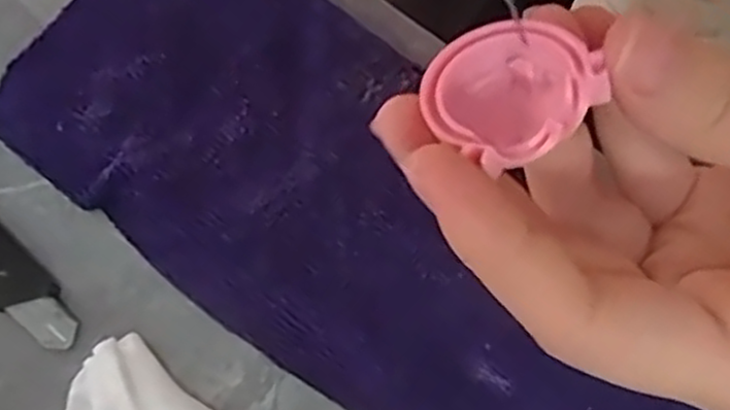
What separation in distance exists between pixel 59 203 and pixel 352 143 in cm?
8.2

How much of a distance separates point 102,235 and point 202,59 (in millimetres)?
55

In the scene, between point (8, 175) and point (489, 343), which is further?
point (8, 175)

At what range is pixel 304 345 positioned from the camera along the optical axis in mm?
190

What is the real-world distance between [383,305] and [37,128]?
0.106m

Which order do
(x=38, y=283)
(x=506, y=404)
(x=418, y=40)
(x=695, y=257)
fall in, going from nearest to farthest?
(x=695, y=257), (x=506, y=404), (x=38, y=283), (x=418, y=40)

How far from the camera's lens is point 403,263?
0.627 ft

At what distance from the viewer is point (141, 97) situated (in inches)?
8.48

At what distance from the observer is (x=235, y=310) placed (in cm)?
19.9

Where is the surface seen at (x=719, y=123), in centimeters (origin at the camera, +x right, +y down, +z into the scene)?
(6.2, -1.4, 13.6)

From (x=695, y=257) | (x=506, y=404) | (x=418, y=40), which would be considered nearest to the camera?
(x=695, y=257)

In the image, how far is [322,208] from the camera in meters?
0.199

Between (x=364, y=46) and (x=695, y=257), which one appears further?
(x=364, y=46)

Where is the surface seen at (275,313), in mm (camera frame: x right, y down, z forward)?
(-22, 28, 193)

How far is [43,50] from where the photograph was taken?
222 millimetres

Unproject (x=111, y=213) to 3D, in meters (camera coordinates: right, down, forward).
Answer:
(-0.067, 0.003, 0.210)

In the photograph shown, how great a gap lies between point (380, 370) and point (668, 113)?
0.287 ft

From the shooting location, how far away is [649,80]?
0.135 m

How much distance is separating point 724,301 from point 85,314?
15.3cm

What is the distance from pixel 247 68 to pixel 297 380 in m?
0.085

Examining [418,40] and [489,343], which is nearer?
[489,343]

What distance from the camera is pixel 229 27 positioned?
22.0cm

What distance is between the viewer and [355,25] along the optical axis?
8.48 inches
